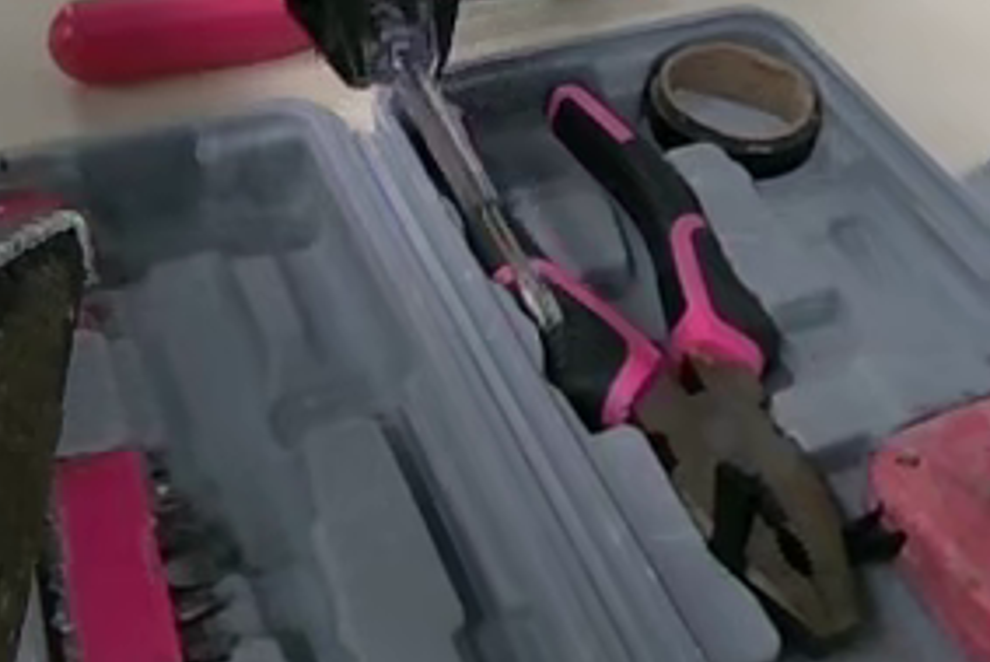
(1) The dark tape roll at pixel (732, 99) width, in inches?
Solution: Something like 1.7 in.
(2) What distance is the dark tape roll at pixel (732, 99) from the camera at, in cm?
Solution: Depth: 34.3 cm.
